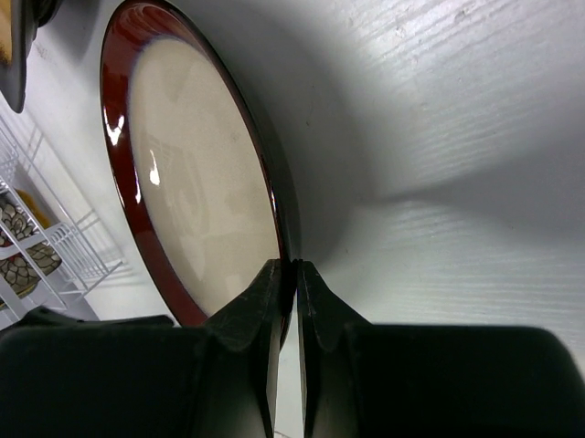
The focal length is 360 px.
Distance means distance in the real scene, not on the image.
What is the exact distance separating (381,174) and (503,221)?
4.9cm

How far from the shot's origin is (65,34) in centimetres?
26.1

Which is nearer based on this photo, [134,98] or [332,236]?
[332,236]

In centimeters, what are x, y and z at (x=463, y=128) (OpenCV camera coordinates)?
(6.1, -3.1, 12.4)

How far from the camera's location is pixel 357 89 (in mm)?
141

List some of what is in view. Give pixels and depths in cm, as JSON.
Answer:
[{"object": "plate", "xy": [202, 191], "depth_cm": 22.9}]

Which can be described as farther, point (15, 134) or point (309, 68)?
point (15, 134)

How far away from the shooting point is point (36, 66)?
31.9 cm

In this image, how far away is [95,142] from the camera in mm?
320

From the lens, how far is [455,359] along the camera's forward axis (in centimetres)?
3.2

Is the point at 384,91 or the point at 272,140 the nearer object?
the point at 384,91

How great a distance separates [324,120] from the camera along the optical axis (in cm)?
15.8

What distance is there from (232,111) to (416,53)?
9.0 cm

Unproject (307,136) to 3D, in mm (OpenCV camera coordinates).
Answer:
(9, -38, 168)

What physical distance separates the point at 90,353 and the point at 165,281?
25.0 centimetres

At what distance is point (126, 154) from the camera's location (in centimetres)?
26.4

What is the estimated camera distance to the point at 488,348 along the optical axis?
0.032 metres

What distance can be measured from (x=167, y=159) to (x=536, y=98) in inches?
8.12
